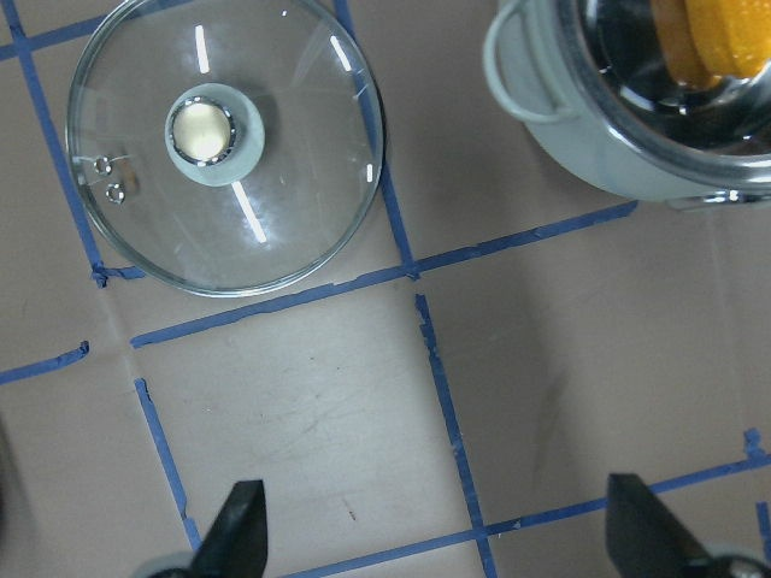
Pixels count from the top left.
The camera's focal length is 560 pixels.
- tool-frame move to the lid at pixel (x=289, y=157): Left by 0.09 m, up by 0.13 m, forward by 0.28 m
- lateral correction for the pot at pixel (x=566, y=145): Right
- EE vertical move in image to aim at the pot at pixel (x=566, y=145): Up
